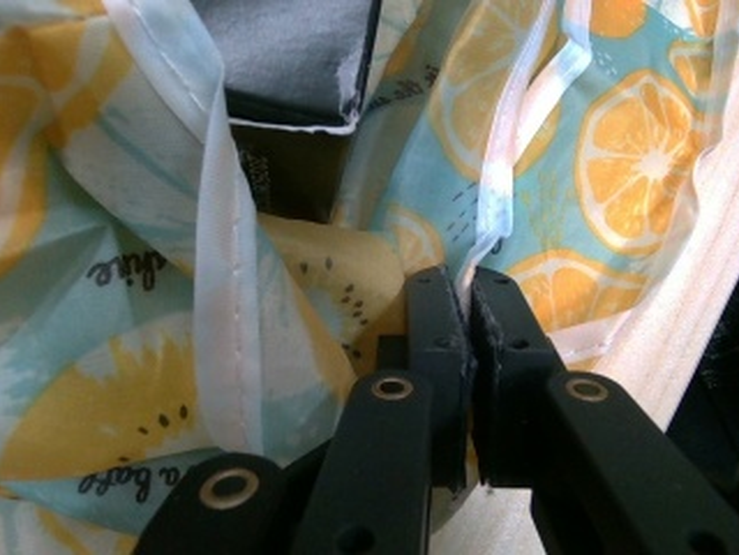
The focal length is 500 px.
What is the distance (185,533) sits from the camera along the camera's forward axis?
0.167ft

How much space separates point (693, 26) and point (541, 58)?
0.219ft

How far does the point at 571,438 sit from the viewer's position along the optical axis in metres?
0.059

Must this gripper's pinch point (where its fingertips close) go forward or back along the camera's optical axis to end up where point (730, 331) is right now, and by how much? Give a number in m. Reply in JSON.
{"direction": "forward", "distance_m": 0.038}

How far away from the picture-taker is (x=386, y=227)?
0.095m

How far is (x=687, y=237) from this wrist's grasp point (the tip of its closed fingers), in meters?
0.069

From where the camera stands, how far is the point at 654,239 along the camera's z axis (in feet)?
0.375

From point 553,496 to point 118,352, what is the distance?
0.068 meters

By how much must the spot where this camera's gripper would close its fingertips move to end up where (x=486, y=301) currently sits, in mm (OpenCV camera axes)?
(0, -3, -28)

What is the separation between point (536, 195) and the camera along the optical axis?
10.3 cm

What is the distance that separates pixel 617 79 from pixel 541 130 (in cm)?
2.7

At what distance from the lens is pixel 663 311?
0.123 metres

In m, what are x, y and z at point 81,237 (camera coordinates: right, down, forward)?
(-0.044, -0.006, 0.081)

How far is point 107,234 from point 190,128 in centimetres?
2.3

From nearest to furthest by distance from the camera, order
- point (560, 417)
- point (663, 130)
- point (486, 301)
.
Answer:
point (560, 417), point (486, 301), point (663, 130)

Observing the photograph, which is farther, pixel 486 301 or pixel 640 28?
pixel 640 28

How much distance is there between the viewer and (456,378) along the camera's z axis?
0.241ft

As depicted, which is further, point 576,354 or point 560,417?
point 576,354

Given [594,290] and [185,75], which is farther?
[594,290]

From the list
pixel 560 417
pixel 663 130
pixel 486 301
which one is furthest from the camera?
pixel 663 130

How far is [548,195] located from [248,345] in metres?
0.068

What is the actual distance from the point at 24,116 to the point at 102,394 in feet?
0.138

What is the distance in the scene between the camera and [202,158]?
0.075 metres

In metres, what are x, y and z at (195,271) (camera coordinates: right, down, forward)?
(-0.025, -0.001, 0.075)

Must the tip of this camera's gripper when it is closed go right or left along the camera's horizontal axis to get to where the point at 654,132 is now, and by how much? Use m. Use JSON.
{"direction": "right", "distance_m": 0.048}

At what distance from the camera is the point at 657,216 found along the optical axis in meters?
0.112

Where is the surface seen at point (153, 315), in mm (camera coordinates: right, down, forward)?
(-34, 6, 82)
